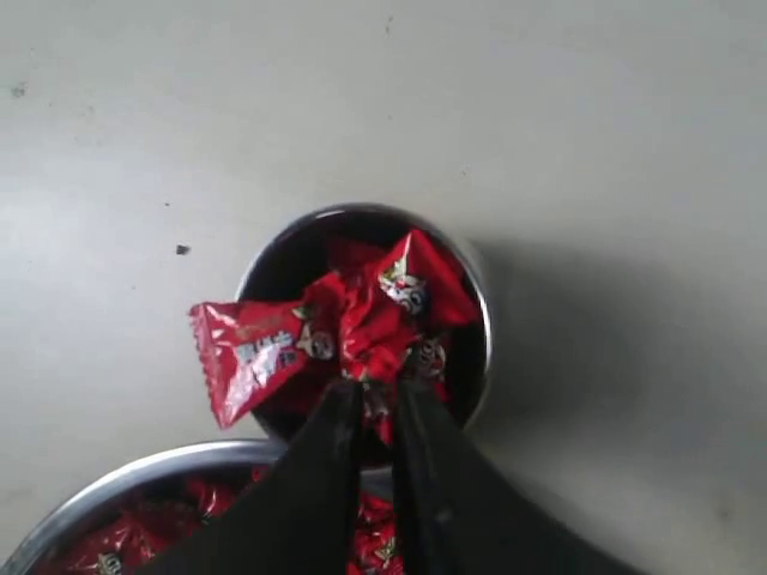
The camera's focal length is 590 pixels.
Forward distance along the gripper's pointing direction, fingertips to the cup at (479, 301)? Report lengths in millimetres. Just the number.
27
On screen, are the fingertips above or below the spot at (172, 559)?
above
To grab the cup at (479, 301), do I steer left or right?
right
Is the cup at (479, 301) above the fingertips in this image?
yes
